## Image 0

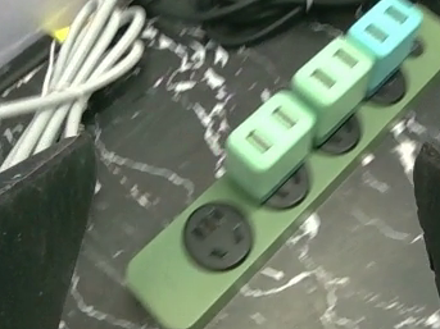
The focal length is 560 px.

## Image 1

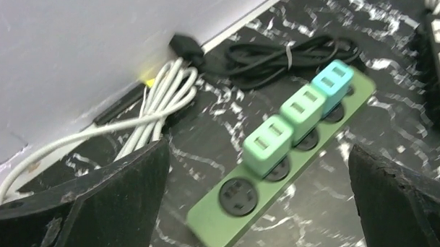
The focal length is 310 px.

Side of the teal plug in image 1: right.
